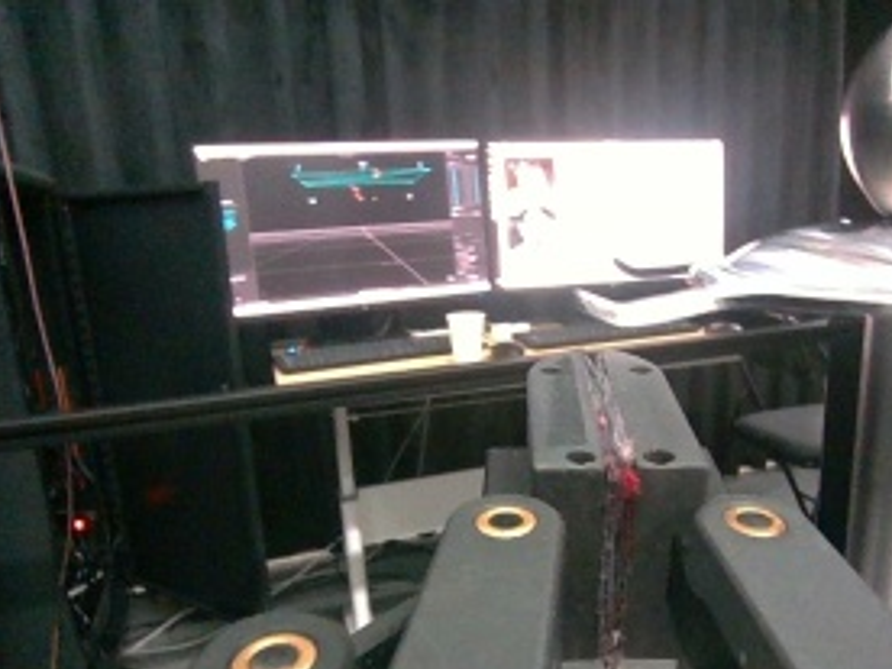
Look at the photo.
Input: How broad is the monitor located at (353, 218) (m)?
Output: 0.35 metres.
Input: Estimate the physical length of the monitor located at (353, 218) from the picture. Answer in m.
Output: 0.55 metres.
Input: Range to the monitor located at (353, 218) (m)?
Output: 1.51 metres.
